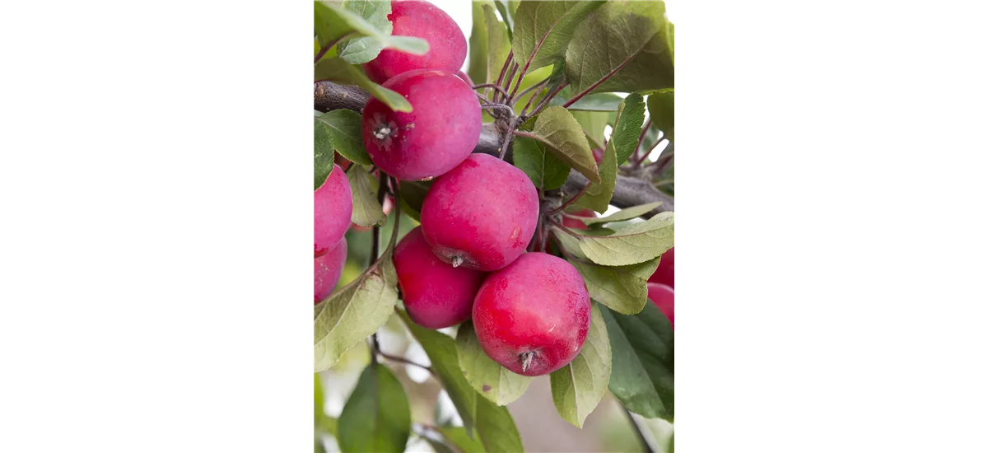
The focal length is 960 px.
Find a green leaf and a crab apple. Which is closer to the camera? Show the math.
Green leaf: at (446, 370), depth ≈ 36.0 cm
Crab apple: at (533, 315), depth ≈ 27.4 cm
Depths: 27.4 < 36.0
Answer: crab apple
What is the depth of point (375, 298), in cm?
29.8
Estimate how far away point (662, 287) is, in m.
0.35
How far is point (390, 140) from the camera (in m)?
0.26
